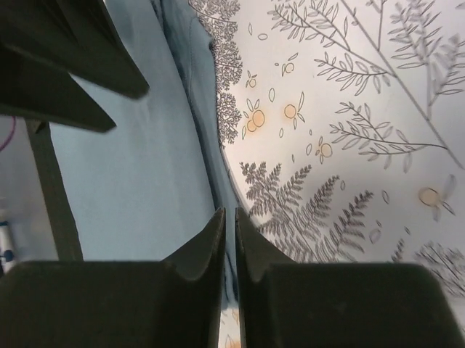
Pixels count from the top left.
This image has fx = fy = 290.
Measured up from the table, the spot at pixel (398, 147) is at 0.0 inches.
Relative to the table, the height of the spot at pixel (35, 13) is 4.6 inches.
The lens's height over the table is 6.4 inches.
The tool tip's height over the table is 2.0 inches.
